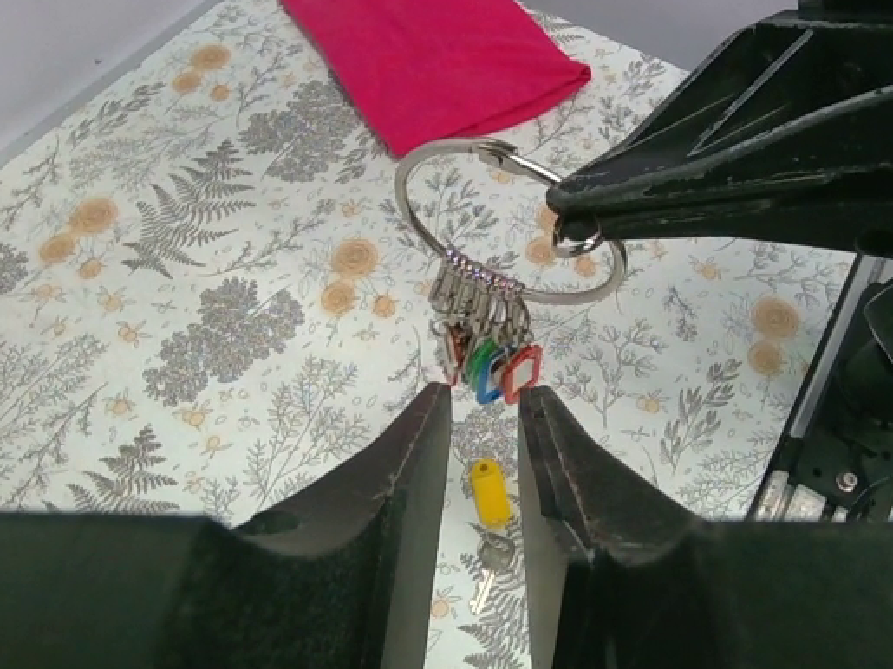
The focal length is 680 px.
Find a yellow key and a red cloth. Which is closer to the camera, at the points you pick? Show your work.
Yellow key: pixel (489, 489), depth ≈ 47.5 cm
Red cloth: pixel (432, 51), depth ≈ 67.6 cm
Depths: 47.5 < 67.6
Closer: yellow key
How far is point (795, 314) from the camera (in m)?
0.560
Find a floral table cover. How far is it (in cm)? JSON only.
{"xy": [182, 307], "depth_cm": 54.4}
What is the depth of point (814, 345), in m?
0.547
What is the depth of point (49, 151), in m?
0.622
